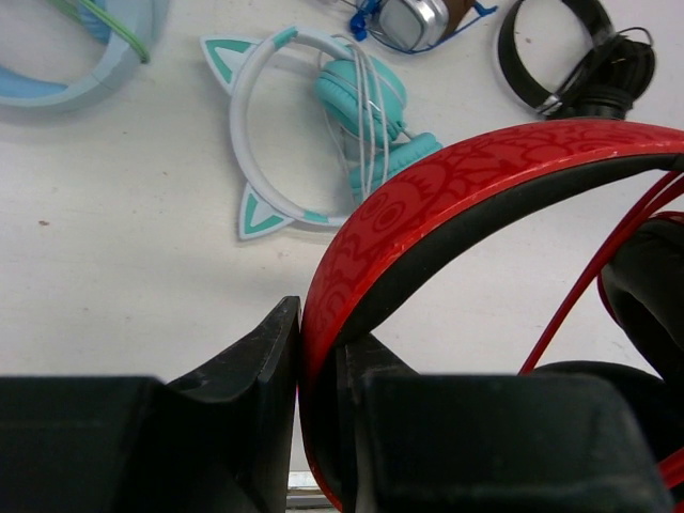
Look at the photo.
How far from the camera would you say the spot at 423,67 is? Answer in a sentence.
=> The spot at 423,67 is at a depth of 44.1 centimetres.
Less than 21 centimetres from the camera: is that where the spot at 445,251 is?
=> Yes.
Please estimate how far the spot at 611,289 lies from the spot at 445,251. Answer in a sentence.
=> The actual distance between the spot at 611,289 and the spot at 445,251 is close to 9.2 centimetres.
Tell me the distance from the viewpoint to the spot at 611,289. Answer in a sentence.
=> The distance from the camera to the spot at 611,289 comes out to 15.0 centimetres.
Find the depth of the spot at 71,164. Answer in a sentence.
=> The depth of the spot at 71,164 is 35.4 centimetres.
